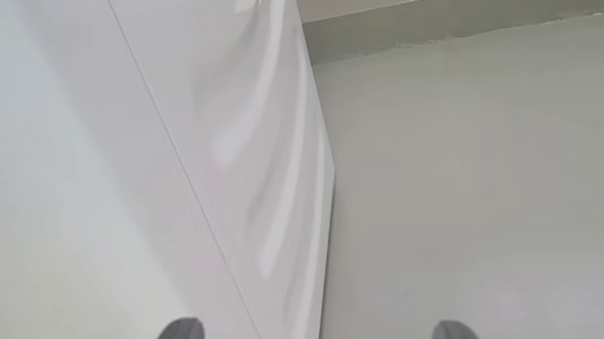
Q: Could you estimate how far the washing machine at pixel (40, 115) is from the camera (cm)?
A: 20.9 cm.
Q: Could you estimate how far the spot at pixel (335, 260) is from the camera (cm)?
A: 61.6 cm.
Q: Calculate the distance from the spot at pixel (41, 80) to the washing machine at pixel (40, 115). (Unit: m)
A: 0.014 m.
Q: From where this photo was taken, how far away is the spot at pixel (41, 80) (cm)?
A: 20.2 cm.
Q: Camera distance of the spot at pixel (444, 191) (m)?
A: 0.667 m.
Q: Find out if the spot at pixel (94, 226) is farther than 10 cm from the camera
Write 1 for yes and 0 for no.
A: 1
